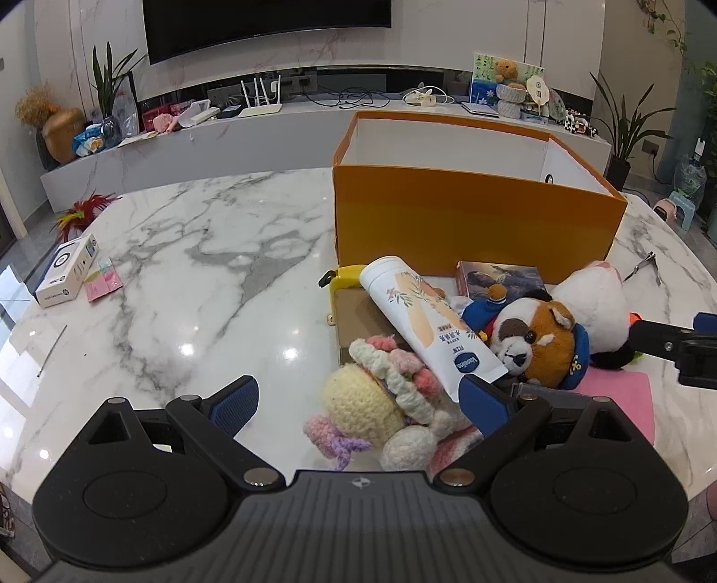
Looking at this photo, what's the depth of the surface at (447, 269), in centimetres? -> I'd estimate 33.0 cm.
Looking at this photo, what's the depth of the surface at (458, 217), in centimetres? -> I'd estimate 28.7 cm.
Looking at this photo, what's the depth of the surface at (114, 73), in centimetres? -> I'd estimate 112.0 cm.
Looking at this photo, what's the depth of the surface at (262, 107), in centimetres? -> I'd estimate 135.1 cm.
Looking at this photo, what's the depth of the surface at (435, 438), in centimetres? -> I'd estimate 16.6 cm.
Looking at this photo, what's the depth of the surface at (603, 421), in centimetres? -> I'd estimate 7.7 cm.
